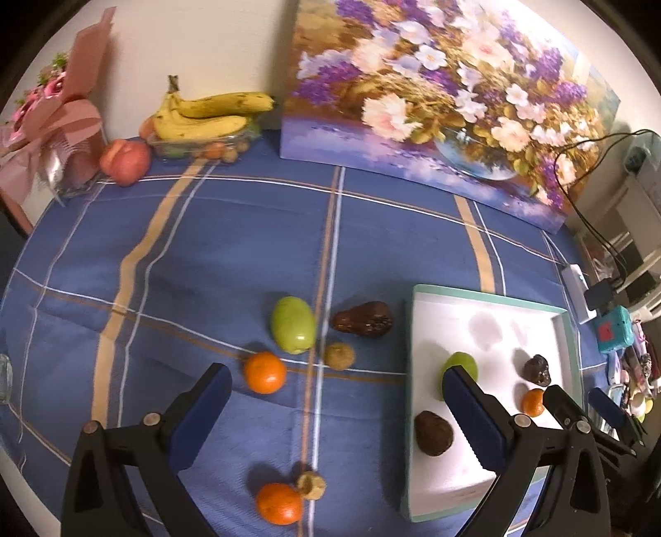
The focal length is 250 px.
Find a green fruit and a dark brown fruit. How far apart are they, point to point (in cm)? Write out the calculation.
Green fruit: at (292, 319), depth ≈ 20.4 cm
Dark brown fruit: at (370, 319), depth ≈ 22.3 cm
Difference in the image plane ≈ 6.6 cm
Depth difference = 22.3 - 20.4 = 1.9 cm
Straight-line distance = sqrt(difference in the image plane^2 + depth difference^2) = sqrt(6.6^2 + 1.9^2) = 6.9 cm
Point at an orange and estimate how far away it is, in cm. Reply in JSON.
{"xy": [265, 371], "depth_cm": 18.7}
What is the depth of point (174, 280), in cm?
23.1
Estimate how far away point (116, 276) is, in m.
0.219
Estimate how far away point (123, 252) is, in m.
0.235
